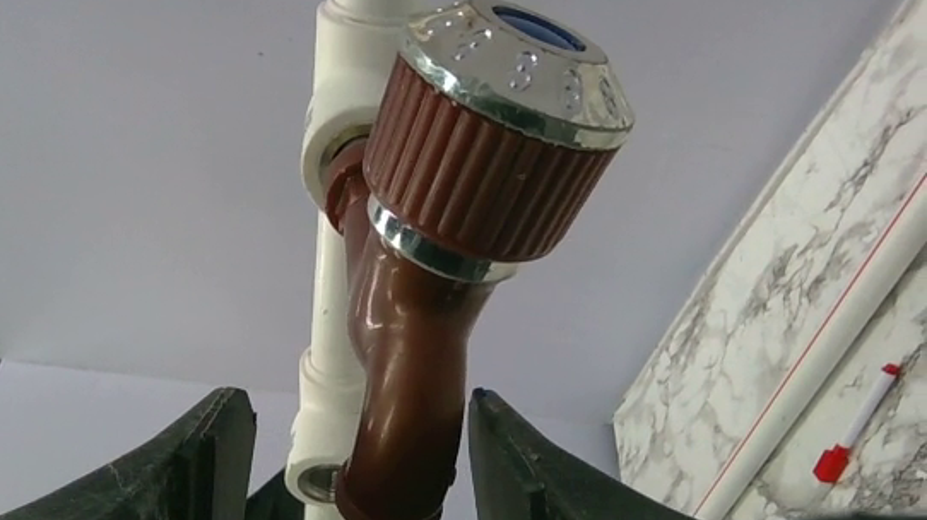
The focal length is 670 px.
Input: Give me the depth of the curved dark reddish-brown plastic faucet at <503, 120>. (Unit: cm) Tell me briefly.
Output: Estimated at 10.6 cm.
Input: Tell me the sideways offset of the curved dark reddish-brown plastic faucet at <503, 120> relative to the end effector. (Unit: cm) Tell me briefly.
Output: Best guess: 2.5 cm to the right.
